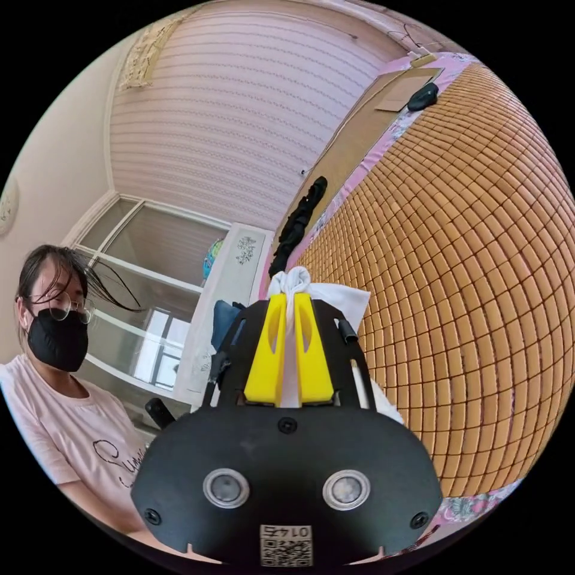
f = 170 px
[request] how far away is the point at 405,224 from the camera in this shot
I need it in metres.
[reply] 0.288 m.
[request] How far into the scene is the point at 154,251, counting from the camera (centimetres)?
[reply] I'd say 145.6 cm.
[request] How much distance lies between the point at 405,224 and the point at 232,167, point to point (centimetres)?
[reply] 162.7 cm or so.
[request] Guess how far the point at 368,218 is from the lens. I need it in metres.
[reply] The depth is 0.416 m.
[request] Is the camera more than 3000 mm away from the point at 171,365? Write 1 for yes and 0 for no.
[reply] 0
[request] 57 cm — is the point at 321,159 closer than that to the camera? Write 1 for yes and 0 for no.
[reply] 0
